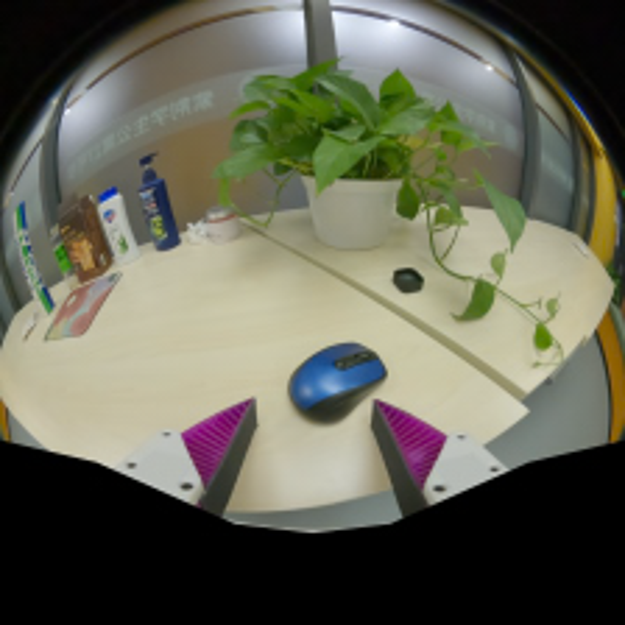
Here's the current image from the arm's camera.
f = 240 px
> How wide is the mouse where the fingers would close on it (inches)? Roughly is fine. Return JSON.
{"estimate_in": 2}
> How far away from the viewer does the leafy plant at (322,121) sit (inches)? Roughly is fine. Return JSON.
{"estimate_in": 11}
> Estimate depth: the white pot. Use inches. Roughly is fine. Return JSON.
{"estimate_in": 14}
